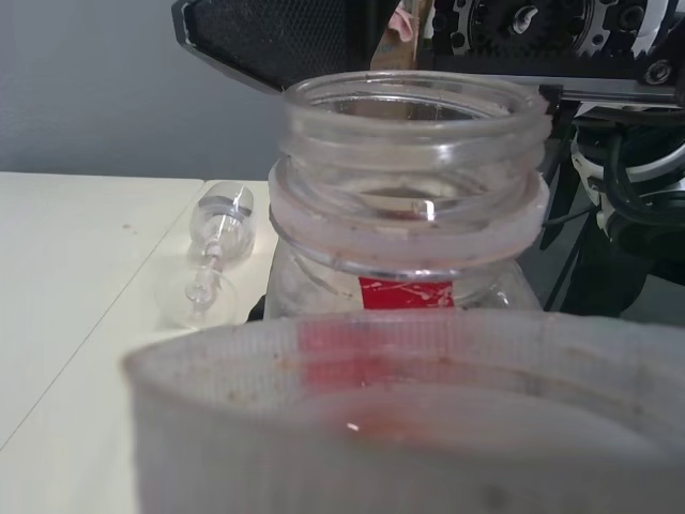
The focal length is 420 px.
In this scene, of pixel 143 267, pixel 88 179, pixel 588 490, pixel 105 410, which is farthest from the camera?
pixel 88 179

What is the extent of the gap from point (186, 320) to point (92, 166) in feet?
1.534

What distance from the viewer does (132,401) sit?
0.998 feet

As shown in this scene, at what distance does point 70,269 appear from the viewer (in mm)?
430

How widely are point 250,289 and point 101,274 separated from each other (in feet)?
0.499

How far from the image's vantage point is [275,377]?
0.162m

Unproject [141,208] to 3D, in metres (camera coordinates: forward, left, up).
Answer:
(0.553, 0.263, 0.067)

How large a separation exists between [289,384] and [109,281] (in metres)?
0.332

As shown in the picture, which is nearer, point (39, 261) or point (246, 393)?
point (246, 393)

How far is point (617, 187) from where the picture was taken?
9.23 inches

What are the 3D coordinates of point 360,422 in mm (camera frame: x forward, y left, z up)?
(161, -7, -62)

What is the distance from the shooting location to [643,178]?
0.777 feet

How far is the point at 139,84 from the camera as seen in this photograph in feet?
2.045

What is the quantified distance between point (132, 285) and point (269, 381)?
0.306m

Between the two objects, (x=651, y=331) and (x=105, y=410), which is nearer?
(x=651, y=331)

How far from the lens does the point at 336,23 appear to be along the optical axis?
120 mm

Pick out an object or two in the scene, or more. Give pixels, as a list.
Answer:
- wine glass (215,251)

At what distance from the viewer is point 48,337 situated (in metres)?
0.350
